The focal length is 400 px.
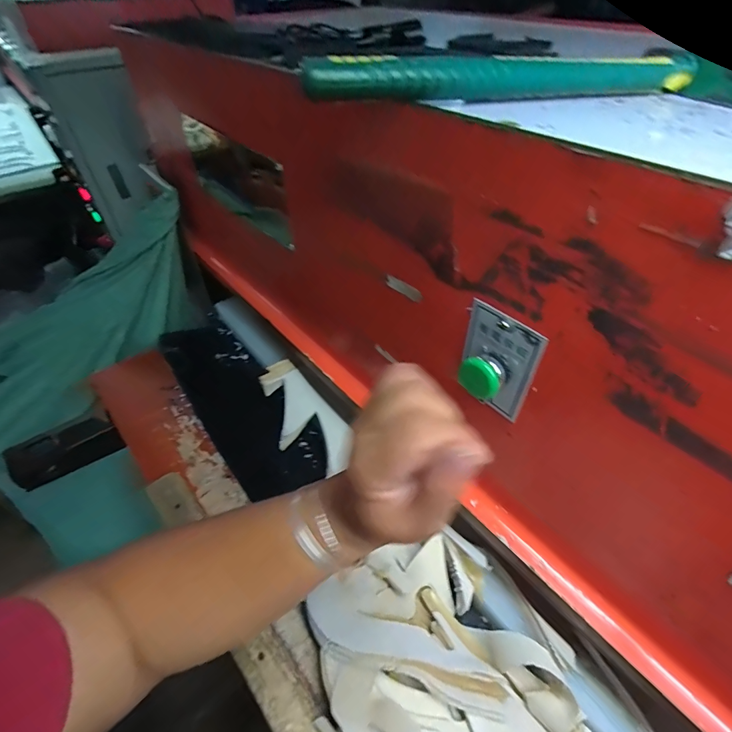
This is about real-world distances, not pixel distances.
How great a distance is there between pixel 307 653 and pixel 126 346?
0.630 meters

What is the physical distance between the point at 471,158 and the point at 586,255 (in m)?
0.091

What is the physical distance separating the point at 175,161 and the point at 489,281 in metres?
0.759

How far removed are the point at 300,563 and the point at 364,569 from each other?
202mm

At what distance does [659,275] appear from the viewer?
0.197 m

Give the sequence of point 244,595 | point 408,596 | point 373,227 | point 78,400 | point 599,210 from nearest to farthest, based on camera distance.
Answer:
point 599,210
point 244,595
point 408,596
point 373,227
point 78,400

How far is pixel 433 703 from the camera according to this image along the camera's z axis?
14.08 inches

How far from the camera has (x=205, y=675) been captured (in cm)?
104.9

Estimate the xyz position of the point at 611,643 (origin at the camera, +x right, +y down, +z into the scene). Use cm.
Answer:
(20.5, 23.1, 33.6)

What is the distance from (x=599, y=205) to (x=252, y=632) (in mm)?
343

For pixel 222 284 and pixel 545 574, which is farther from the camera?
pixel 222 284

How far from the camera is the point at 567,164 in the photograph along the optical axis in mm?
206

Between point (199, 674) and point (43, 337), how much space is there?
0.922 meters

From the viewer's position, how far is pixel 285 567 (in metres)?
0.266

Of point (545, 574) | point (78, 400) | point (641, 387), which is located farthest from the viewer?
point (78, 400)

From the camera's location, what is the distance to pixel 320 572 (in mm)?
274

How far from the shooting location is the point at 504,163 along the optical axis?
23.2 cm

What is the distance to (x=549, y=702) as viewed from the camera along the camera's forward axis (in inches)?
14.24

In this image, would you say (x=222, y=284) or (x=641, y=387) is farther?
(x=222, y=284)

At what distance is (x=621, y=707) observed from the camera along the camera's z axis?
367mm

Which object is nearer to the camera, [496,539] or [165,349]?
[496,539]

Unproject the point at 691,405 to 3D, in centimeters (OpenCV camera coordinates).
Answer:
(17.5, 2.1, 21.6)

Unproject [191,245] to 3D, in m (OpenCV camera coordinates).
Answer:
(-0.321, -0.223, 0.740)
